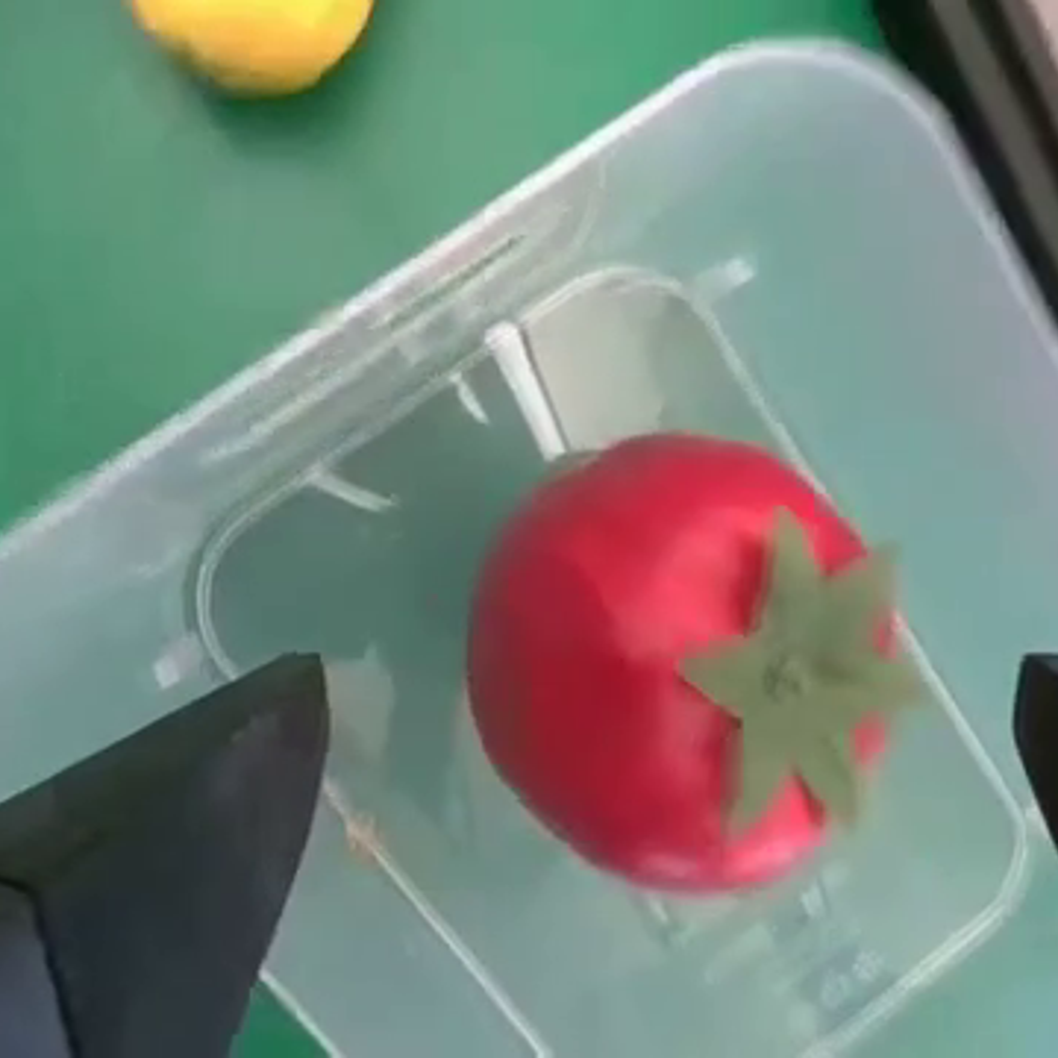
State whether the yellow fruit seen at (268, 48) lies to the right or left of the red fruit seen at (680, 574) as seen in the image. left
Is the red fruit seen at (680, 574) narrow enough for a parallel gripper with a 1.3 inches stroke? No
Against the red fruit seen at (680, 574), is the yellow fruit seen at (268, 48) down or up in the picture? up
